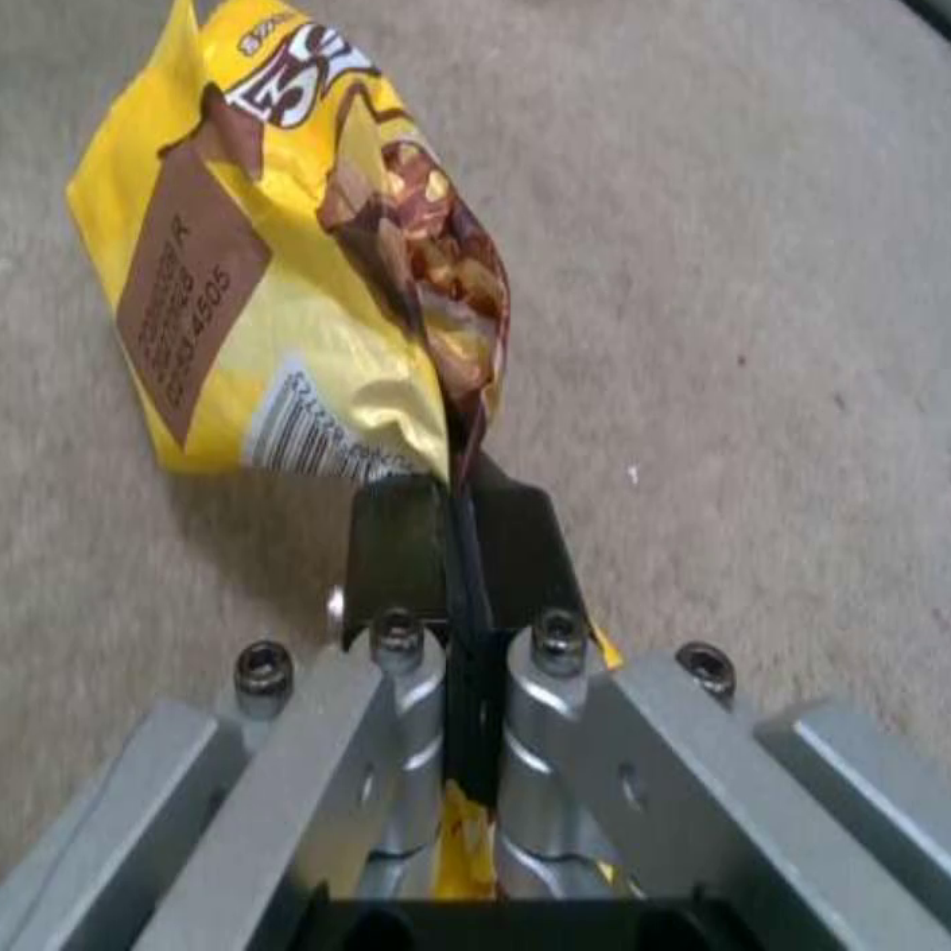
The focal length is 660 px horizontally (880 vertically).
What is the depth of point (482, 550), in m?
0.11
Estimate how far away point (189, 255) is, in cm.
12.8
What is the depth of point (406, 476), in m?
0.12
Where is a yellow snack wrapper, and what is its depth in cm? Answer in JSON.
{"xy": [302, 279], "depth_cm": 12.2}
